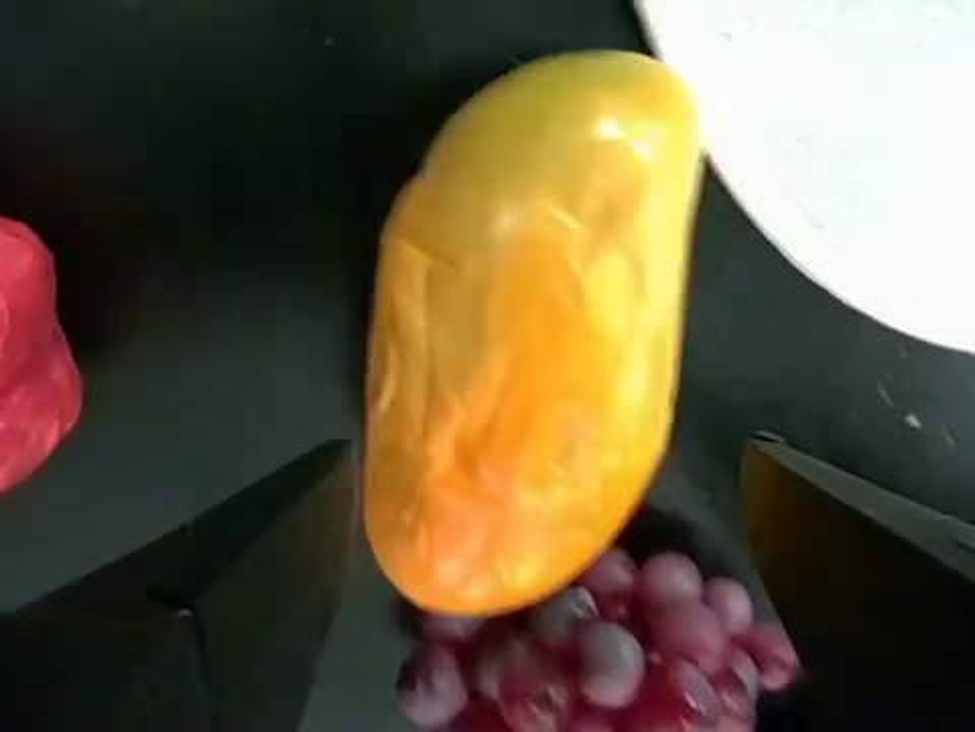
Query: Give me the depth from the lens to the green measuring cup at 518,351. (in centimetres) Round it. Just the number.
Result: Green measuring cup not visible
